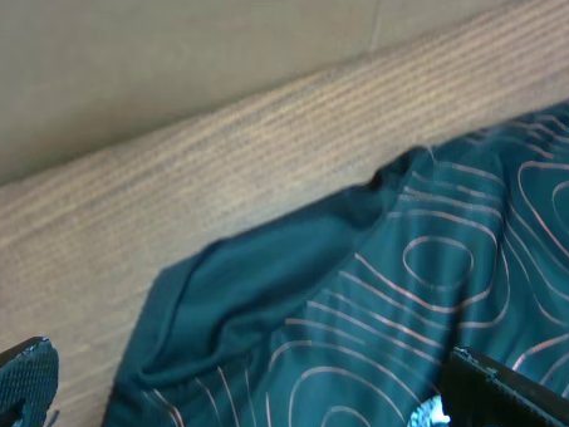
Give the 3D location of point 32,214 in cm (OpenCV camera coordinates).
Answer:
(-15.6, 0.0, 23.9)

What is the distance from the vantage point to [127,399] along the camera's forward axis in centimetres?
18.8

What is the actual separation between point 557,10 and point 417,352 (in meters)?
0.306

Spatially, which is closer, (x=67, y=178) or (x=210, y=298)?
(x=210, y=298)

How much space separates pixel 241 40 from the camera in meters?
0.248

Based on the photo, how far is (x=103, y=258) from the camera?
22.8cm

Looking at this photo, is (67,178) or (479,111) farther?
(479,111)

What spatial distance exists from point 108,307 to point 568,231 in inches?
10.24

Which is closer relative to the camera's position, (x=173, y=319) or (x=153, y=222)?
(x=173, y=319)

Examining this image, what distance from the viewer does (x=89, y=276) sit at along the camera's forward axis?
0.729 ft

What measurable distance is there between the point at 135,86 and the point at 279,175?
0.338ft

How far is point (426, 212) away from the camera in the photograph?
228mm

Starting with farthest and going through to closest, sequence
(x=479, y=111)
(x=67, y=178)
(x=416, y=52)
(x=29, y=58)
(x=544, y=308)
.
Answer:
(x=416, y=52), (x=479, y=111), (x=67, y=178), (x=544, y=308), (x=29, y=58)

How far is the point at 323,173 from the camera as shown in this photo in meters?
0.259

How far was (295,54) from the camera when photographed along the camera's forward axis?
0.279 m

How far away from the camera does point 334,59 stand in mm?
300

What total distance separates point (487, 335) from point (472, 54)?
0.212 metres

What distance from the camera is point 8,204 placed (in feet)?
0.793

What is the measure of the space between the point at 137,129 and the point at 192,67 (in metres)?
0.059

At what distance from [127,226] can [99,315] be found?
0.178 ft

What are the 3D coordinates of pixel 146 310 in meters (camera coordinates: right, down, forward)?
(-0.072, 0.050, 0.205)

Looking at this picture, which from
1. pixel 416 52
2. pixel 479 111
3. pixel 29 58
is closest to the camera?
pixel 29 58

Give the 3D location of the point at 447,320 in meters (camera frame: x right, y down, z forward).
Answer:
(0.080, 0.053, 0.206)
